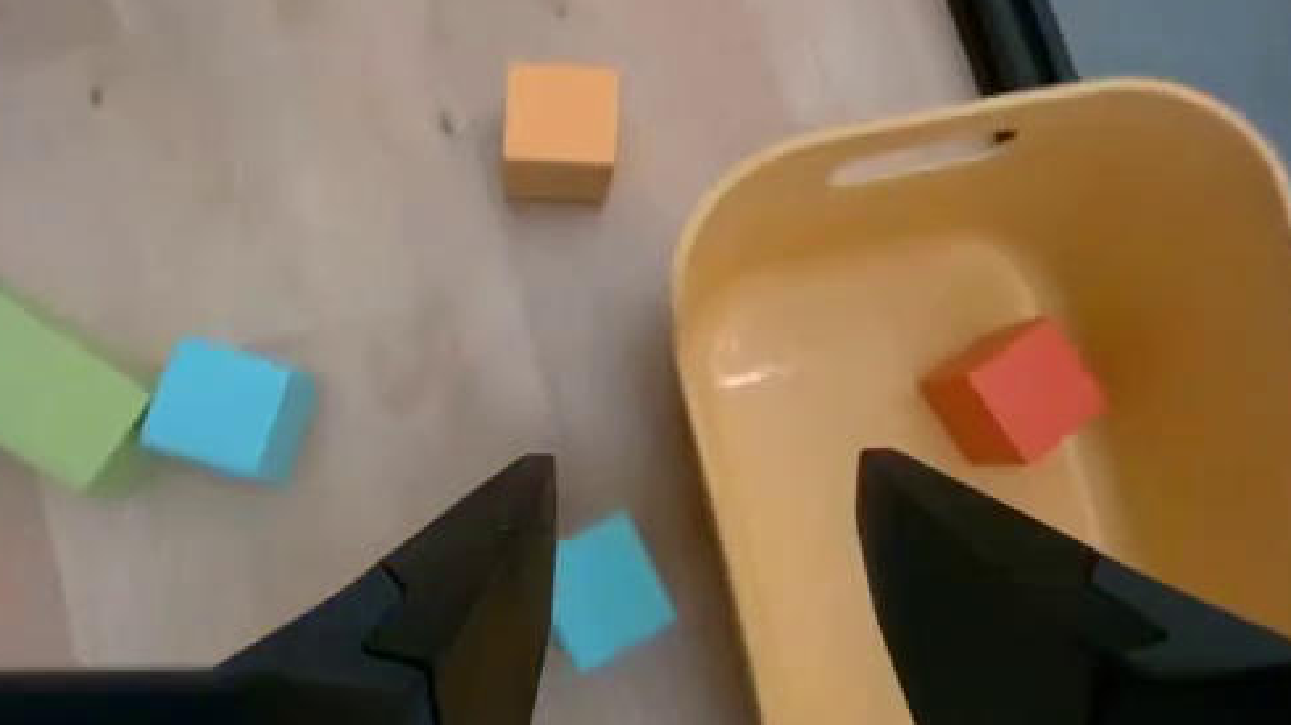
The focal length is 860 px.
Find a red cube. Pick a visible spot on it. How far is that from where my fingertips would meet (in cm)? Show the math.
Where the fingertips would meet: pixel (700, 492), depth ≈ 10.9 cm
Red cube: pixel (1010, 388), depth ≈ 22.7 cm
Ahead = object depth − fingertip depth = 22.7 − 10.9 = 11.8 cm
Right of the fingertips ≈ 9.4 cm
Down from the fingertips ≈ -0.7 cm
Distance = √(ahead² + right² + down²) = √(11.8² + 9.4² + (-0.7)²) = 15.1 cm
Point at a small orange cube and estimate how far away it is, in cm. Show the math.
Position in the image: (559, 125)
Opposite edges: (556, 201), (564, 64)
Size in the image = √((564 − 556)² + (201 − 64)²) = 137 px
Actual size ≈ 3.8 cm
Depth = focal length × actual size ÷ size in the image = 860 × 3.8 ÷ 137 = 23.9 cm
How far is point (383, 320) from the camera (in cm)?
24.5
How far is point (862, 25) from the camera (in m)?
0.273
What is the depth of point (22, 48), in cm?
24.4
